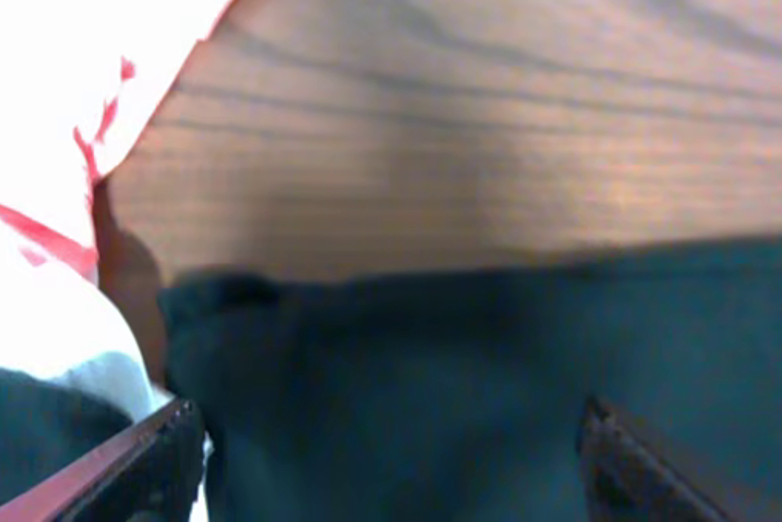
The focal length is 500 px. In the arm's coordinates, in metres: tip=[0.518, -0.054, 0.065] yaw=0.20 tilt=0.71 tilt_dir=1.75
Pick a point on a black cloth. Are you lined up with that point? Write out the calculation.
Black cloth: pixel (388, 390)
Going straight down, the gripper lands at: (372, 404)
Error right in the image ≈ 0.005 m
Error up in the image ≈ 0.004 m
Image right, in the arm's axes = (cos(yaw), sin(yaw)) = (cos(0.20), sin(0.20)) = (0.980, 0.199)
Image up, in the arm's axes = (-sin(yaw), cos(yaw)) = (-0.199, 0.980)
Move = error right × image right + error up × image up = 0.005 × (0.980, 0.199) + 0.004 × (-0.199, 0.980) = (0.004, 0.005) m
Target = tip + move = (0.518, -0.054) + (0.004, 0.005) = (0.522, -0.049) m
Distance to move = √(0.004² + 0.005²) = 0.006 m
Lined up (within 0.02 m)? 0.006 < 0.02, so yes
